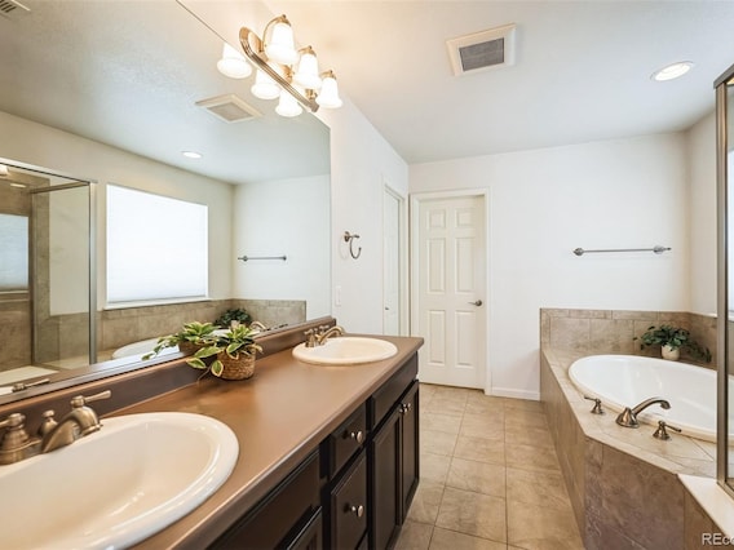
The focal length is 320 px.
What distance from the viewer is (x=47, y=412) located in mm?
675

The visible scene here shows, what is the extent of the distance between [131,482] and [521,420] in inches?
109

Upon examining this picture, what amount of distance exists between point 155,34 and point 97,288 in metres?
0.81

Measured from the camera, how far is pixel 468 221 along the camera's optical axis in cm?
336

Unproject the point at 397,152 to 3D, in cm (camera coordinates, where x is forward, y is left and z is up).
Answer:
(313, -30, 118)

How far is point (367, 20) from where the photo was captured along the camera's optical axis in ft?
4.90

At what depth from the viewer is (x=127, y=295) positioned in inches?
37.7

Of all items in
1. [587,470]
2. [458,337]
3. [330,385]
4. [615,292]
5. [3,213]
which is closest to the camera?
[3,213]

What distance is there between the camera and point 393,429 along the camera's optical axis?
133 cm

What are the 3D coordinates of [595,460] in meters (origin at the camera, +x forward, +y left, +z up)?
(1.41, -1.01, -0.82)

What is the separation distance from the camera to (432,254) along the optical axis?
3490 mm

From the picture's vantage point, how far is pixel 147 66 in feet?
3.29

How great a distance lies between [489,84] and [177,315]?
7.03ft

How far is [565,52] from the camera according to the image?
1.70 metres

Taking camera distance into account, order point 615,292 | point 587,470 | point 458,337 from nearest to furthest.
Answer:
point 587,470, point 615,292, point 458,337

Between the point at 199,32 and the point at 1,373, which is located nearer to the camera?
the point at 1,373

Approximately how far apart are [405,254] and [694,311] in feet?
8.11

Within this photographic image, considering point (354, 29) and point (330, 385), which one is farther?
point (354, 29)

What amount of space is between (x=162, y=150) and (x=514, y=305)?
9.95 ft

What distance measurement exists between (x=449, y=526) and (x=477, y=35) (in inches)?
94.8

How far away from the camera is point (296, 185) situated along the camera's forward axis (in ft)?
5.40

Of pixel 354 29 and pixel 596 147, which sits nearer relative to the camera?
pixel 354 29

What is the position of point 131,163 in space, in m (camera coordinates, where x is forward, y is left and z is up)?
(0.97, 0.70, 0.33)
